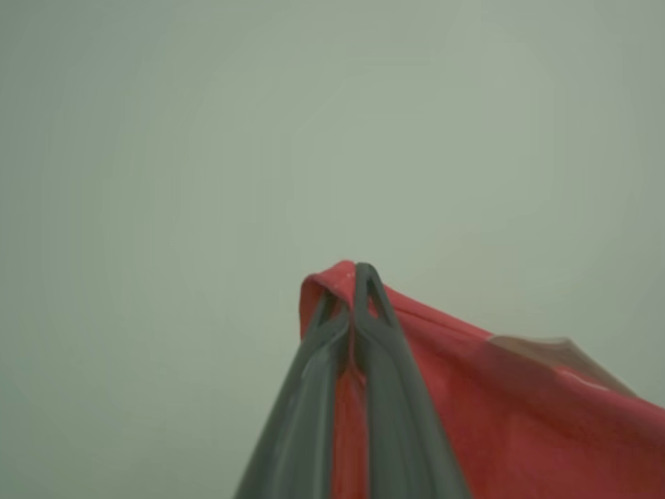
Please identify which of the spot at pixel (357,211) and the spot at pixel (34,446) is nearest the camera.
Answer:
spot at pixel (34,446)
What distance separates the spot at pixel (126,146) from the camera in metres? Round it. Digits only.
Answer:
0.35
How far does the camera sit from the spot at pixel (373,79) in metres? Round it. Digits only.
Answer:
0.43
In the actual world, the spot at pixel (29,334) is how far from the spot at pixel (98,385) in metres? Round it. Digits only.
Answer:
0.06
